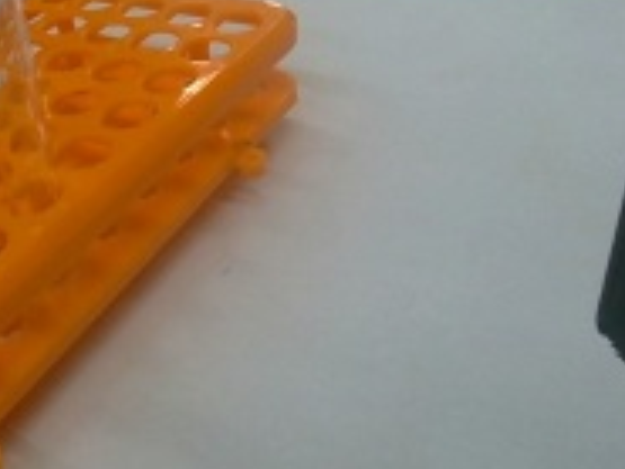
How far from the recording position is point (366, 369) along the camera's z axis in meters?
0.210

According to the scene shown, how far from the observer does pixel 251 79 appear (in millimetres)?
254

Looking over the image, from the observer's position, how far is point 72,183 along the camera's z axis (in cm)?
19.7

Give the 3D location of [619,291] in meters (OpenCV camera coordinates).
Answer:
(0.034, 0.006, 0.089)

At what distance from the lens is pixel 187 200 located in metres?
0.239

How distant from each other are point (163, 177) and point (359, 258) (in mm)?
69

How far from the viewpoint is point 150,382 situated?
0.210 m

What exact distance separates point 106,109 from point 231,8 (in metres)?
0.078

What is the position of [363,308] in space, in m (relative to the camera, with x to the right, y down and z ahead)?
(0.014, 0.022, 0.228)

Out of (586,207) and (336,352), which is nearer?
(336,352)

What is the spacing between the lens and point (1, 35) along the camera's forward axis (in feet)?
0.548

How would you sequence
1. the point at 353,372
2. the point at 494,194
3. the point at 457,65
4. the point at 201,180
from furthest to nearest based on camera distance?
the point at 457,65 > the point at 494,194 > the point at 201,180 > the point at 353,372

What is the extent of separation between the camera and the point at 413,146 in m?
0.289

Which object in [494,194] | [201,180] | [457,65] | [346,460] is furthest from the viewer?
[457,65]

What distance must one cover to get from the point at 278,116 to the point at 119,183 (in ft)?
0.312

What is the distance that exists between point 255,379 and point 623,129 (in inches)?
6.65

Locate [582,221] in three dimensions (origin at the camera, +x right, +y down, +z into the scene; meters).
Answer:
(0.084, -0.005, 0.251)

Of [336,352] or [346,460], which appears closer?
[346,460]

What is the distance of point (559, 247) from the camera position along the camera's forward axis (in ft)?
0.789

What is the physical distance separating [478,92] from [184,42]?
12.6cm

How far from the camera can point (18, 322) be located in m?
0.189

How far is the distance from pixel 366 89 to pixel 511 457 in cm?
18.0
